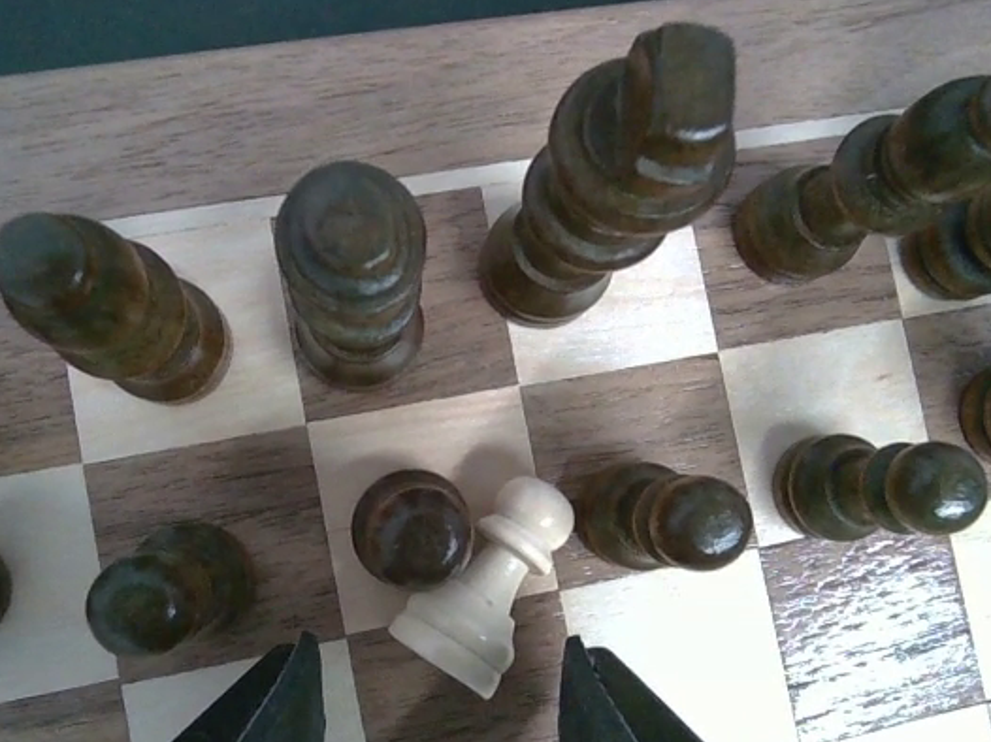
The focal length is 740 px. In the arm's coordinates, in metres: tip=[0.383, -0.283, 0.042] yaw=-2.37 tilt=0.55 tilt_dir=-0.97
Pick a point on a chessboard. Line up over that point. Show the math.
Chessboard: pixel (861, 678)
Where the gripper would land: (445, 685)
Offset right in the picture ~ 0.063 m
Offset up in the picture ~ -0.003 m
Picture right, in the arm's axes = (cos(yaw), sin(yaw)) = (cos(-2.37), sin(-2.37)) = (-0.717, -0.697)
Picture up, in the arm's axes = (-sin(yaw), cos(yaw)) = (0.697, -0.717)
Move = offset right * picture right + offset up * picture up = 0.063 * (-0.717, -0.697) + (-0.003) * (0.697, -0.717) = (-0.047, -0.042) m
Target = tip + move = (0.383, -0.283) + (-0.047, -0.042) = (0.336, -0.325) m
Length of the move = sqrt((-0.047)**2 + (-0.042)**2) = 0.063 m
Lined up before the move (within 0.02 m)? 0.063 >= 0.02, so no
